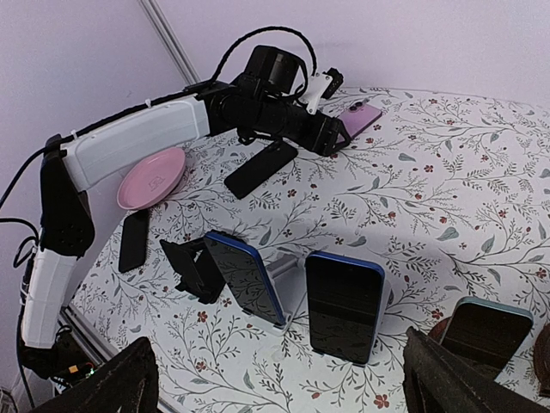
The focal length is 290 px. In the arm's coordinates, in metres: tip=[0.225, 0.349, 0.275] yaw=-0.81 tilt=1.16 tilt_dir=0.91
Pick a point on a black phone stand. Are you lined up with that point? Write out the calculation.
Black phone stand: at (203, 280)
Going straight down, the gripper lands at: (357, 387)
Gap right in the picture ~ -0.185 m
Gap up in the picture ~ 0.154 m
Picture right, in the arm's axes = (cos(yaw), sin(yaw)) = (cos(-0.81), sin(-0.81)) = (0.689, -0.724)
Picture up, in the arm's axes = (-sin(yaw), cos(yaw)) = (0.724, 0.689)
Move = gap right * picture right + gap up * picture up = -0.185 * (0.689, -0.724) + 0.154 * (0.724, 0.689) = (-0.016, 0.240) m
Goal = tip + move = (0.225, 0.349) + (-0.016, 0.240) = (0.209, 0.589) m
Distance to move = sqrt((-0.016)**2 + 0.240**2) = 0.241 m
Lined up (within 0.02 m)? 0.241 >= 0.02, so no
